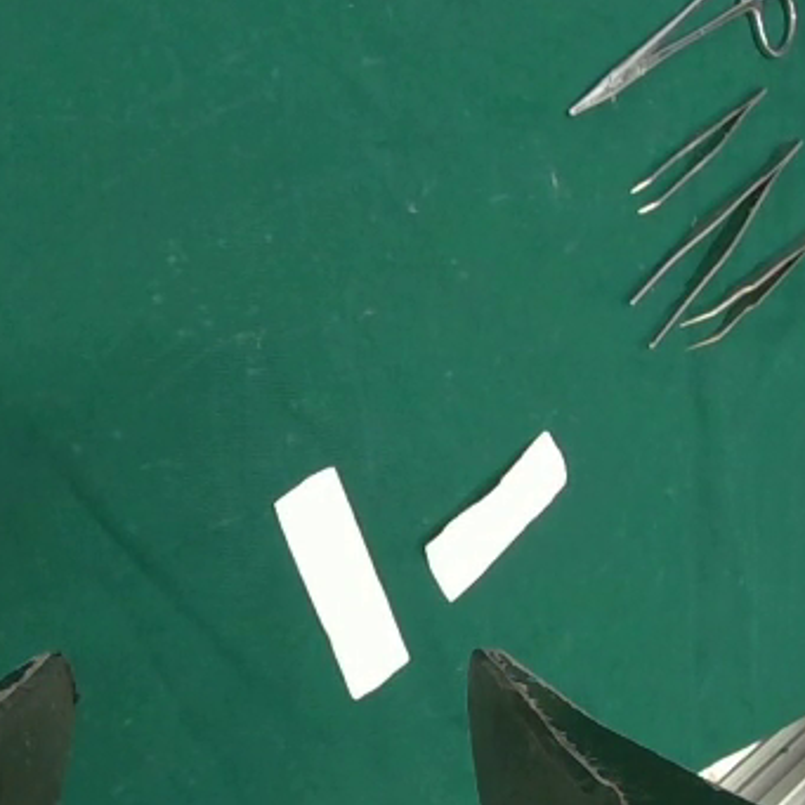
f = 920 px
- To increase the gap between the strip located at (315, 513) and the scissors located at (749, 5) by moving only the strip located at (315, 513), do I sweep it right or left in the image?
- left
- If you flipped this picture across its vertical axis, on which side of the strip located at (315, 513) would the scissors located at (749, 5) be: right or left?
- left
